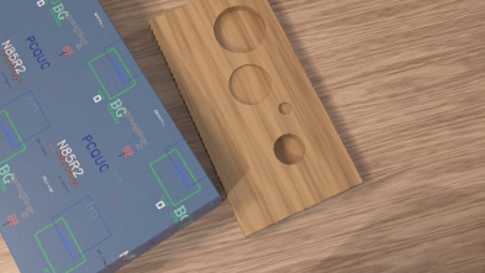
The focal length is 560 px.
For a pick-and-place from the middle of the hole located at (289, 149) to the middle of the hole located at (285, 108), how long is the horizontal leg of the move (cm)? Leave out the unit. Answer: 3
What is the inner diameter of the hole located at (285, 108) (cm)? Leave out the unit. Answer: 1
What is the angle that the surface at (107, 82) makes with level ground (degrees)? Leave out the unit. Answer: 0
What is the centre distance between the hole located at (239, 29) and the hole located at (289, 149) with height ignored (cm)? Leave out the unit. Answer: 11
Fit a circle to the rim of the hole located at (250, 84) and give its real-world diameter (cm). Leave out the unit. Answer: 3
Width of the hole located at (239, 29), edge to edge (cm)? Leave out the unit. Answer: 4
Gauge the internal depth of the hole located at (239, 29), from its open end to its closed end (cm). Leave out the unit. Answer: 1
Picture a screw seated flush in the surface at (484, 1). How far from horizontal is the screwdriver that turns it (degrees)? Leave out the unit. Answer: 90
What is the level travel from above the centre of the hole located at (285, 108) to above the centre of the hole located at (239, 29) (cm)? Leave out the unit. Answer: 7
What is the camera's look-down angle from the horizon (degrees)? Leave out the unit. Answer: 76
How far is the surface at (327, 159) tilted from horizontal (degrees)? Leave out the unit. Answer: 0
